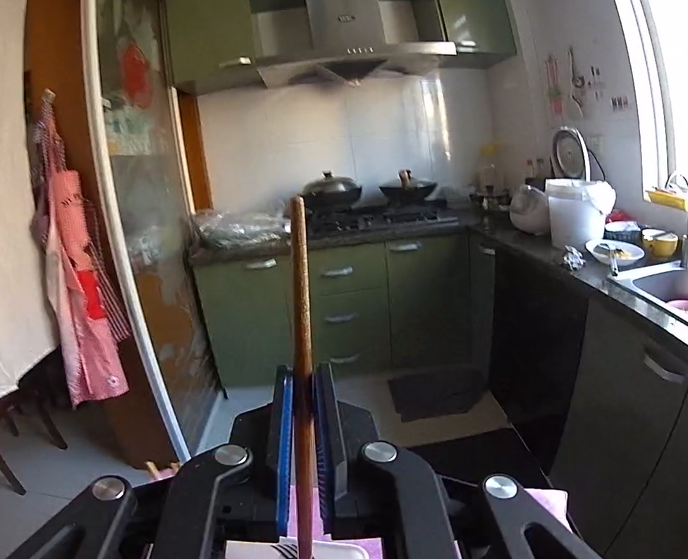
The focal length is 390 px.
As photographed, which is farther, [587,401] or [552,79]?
[552,79]

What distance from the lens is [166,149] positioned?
5.150ft

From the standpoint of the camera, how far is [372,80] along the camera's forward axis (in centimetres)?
201.4

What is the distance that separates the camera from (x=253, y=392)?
6.321 ft

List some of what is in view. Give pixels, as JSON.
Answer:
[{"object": "brown chopstick", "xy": [300, 298]}, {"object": "fork", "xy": [294, 554]}]

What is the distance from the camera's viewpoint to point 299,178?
211.7 centimetres

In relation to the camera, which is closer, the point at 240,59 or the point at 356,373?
the point at 240,59

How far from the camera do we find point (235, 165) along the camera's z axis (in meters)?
2.069

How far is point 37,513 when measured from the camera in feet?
3.394

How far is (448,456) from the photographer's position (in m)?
1.405

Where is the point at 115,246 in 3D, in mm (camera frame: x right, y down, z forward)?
(-699, -106, 1050)

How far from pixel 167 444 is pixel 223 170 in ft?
4.864

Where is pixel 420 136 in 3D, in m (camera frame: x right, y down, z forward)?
(0.454, -0.818, 2.124)

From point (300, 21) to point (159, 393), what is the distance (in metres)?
2.005

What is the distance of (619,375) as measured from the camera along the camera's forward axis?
2.448ft

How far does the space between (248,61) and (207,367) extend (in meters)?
1.482

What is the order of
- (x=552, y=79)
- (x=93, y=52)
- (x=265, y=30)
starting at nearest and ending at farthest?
(x=93, y=52)
(x=552, y=79)
(x=265, y=30)

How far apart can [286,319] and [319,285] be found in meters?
0.225
